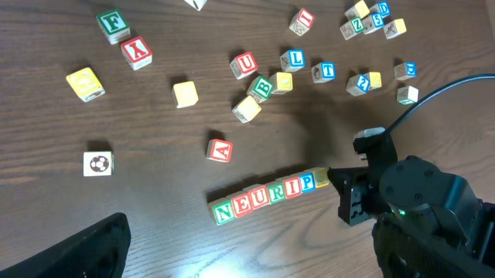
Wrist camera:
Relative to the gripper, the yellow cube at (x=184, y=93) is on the left.
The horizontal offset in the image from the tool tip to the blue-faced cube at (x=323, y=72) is 13.6 cm to the right.
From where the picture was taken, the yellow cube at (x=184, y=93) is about 36.2 cm away.
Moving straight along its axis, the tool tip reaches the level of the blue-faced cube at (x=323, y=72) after 39.7 cm.
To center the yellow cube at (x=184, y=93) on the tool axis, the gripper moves 9.4 cm to the left and 2.8 cm down.
